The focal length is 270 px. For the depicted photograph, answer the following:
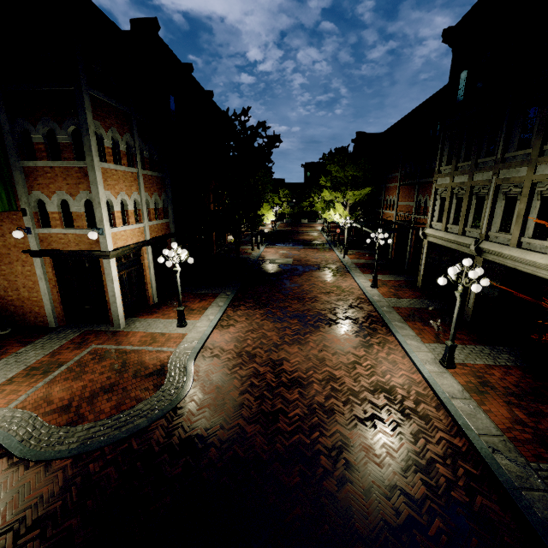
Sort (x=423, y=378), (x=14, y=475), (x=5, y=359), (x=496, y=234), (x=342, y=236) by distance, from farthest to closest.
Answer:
(x=342, y=236)
(x=496, y=234)
(x=5, y=359)
(x=423, y=378)
(x=14, y=475)

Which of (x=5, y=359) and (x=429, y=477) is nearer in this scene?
(x=429, y=477)

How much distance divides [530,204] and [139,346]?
15.0 meters

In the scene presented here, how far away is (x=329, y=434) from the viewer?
6.73 m

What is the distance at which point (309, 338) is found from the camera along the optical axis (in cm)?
1130

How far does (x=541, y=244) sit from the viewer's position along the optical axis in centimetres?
899

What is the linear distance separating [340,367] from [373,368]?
3.70ft

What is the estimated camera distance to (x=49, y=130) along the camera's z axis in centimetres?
1012

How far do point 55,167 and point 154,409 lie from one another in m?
9.59

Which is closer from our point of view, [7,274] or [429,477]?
[429,477]

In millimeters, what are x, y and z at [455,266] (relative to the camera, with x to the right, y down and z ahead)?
(5783, -232, 8750)

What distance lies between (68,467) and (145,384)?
2704 mm

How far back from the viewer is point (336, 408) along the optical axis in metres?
7.58

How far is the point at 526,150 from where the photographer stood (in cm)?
969

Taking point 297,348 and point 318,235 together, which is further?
point 318,235

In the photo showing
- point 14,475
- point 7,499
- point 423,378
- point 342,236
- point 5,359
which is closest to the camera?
point 7,499

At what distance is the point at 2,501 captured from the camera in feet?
17.2

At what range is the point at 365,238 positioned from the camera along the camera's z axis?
35.1m

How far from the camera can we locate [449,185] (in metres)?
14.3

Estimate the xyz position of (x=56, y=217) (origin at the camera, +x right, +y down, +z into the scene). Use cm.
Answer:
(-856, -225, 1080)

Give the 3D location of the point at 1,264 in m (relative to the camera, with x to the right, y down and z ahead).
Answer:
(-11.40, -0.41, 11.45)

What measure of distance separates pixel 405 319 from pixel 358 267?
9.92 metres

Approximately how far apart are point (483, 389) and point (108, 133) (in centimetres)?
1591
